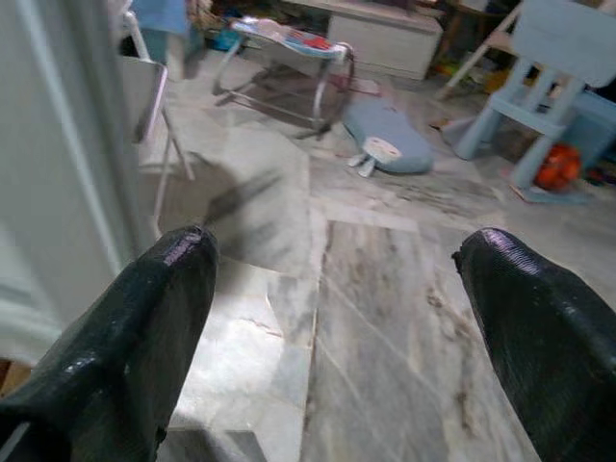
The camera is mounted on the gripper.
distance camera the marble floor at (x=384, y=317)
1.031 metres.
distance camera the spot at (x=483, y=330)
0.091 metres.
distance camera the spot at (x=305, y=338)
0.948 metres.
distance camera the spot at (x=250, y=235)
1.152 metres.
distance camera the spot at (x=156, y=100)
0.834 metres.
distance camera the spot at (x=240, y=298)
0.990 metres.
